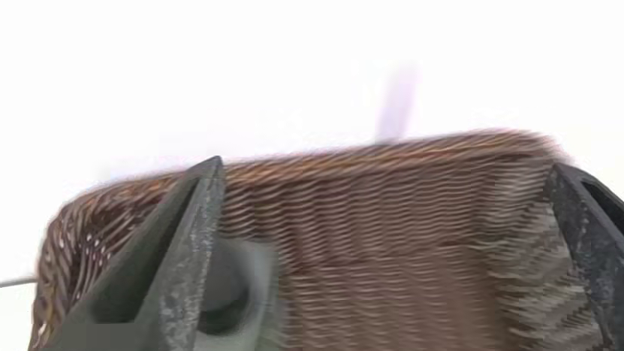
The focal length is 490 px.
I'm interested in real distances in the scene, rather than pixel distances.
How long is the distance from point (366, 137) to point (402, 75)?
2.03 inches

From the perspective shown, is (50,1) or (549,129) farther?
(549,129)

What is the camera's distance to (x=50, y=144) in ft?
0.82

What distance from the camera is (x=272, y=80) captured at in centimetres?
23.9

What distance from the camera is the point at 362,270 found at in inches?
13.72

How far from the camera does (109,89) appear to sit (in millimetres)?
227

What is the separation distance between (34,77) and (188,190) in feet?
0.48

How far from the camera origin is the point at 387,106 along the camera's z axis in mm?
269

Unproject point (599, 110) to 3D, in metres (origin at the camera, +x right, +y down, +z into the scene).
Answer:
(0.191, -0.043, 0.308)

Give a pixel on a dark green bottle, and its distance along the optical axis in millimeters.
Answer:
[241, 313], 224 millimeters

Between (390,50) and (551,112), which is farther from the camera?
(551,112)

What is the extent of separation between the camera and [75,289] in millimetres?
254

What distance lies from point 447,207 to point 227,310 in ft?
0.58

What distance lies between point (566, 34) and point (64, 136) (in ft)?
0.85

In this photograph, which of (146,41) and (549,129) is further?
(549,129)

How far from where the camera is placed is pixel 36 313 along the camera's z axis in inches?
9.25

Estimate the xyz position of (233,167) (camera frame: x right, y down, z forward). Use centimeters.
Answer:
(-4.4, -0.4, 27.9)

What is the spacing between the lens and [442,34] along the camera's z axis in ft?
0.76
